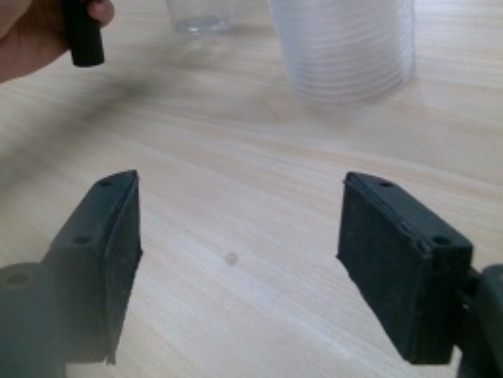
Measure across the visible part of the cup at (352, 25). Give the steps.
Real size ≈ 6.9 cm
Endpoints: (274, 25), (413, 25)
Size in the image = 413 - 274 = 139 px
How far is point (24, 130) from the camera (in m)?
0.35
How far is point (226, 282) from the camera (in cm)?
17.5
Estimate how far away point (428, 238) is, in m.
0.07
